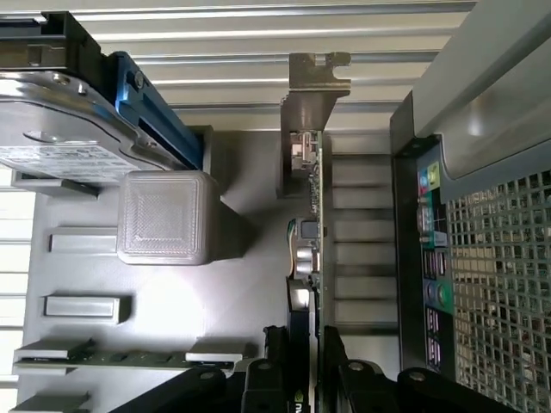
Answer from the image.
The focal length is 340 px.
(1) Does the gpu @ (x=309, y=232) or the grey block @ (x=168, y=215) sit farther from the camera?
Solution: The gpu
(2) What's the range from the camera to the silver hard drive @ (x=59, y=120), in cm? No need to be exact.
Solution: 12 centimetres
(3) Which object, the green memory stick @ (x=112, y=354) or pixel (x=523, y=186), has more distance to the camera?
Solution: The green memory stick @ (x=112, y=354)
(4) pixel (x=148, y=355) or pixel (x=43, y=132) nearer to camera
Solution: Pixel (x=43, y=132)
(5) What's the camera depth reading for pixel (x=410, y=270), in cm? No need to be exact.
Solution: 22 centimetres
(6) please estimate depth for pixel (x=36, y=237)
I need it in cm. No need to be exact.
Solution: 24 centimetres
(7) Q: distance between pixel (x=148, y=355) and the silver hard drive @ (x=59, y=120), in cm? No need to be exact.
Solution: 17 centimetres
